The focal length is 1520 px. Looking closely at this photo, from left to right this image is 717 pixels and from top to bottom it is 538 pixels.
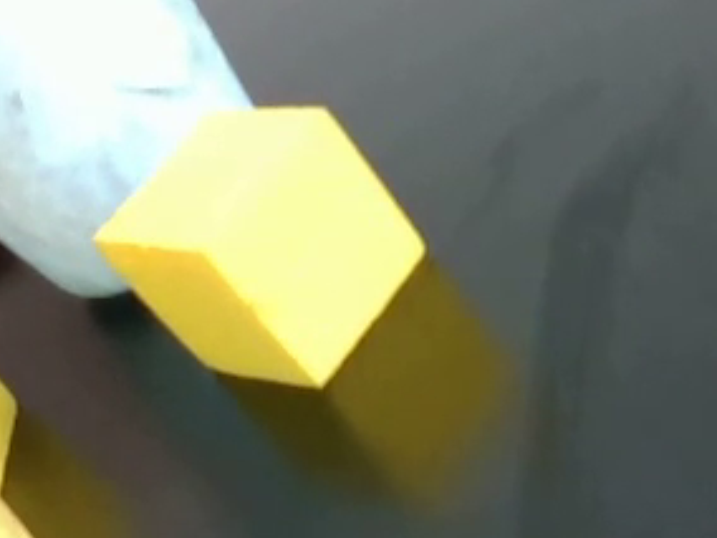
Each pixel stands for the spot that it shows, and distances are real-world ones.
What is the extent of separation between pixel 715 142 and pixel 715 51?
0.95 inches

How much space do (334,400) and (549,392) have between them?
4.0 centimetres

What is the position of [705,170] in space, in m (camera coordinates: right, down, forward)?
(0.052, -0.015, 0.225)

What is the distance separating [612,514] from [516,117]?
0.321 ft

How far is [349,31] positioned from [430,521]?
15.3cm

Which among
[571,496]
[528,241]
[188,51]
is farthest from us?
[188,51]

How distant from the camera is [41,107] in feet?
0.895

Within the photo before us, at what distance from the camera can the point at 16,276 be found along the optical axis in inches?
13.20

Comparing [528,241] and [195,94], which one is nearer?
[528,241]

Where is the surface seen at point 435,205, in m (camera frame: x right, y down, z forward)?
(0.013, -0.011, 0.259)

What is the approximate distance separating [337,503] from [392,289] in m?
0.043

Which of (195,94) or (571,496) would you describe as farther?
(195,94)

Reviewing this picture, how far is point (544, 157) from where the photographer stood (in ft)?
0.826

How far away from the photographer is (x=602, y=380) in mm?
204

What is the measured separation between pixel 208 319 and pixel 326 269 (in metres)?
0.021

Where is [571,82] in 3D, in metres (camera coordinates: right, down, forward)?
(0.037, -0.033, 0.264)

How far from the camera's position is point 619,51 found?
26.2cm

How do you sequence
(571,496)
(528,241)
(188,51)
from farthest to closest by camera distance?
(188,51) → (528,241) → (571,496)

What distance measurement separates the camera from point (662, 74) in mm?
250

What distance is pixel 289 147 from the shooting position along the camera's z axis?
23.3cm

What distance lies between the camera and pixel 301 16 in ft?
1.150

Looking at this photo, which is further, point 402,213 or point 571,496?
point 402,213

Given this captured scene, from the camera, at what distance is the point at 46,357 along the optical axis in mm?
299
